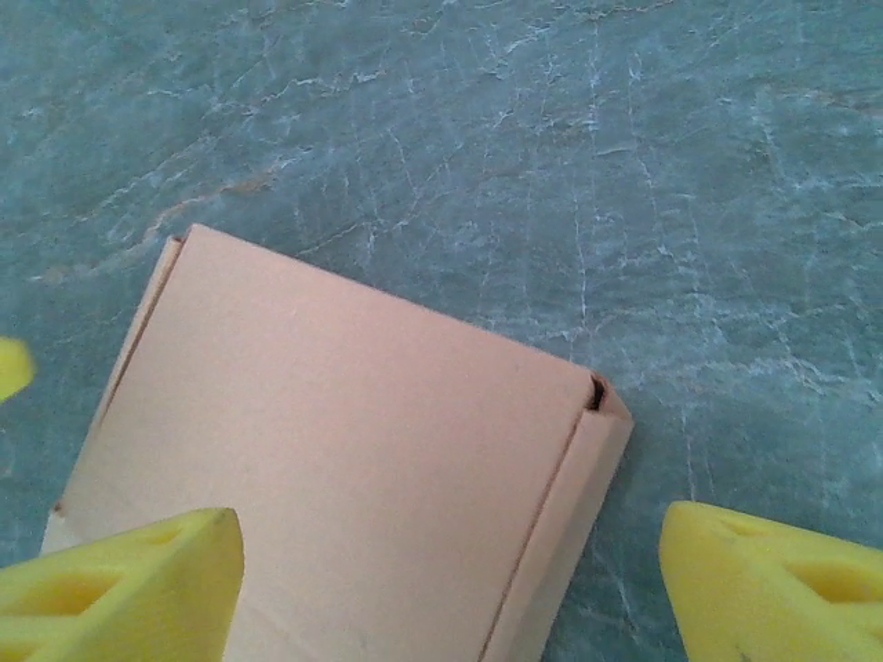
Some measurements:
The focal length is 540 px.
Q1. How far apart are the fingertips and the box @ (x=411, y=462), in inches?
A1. The gap is 1.4 in.

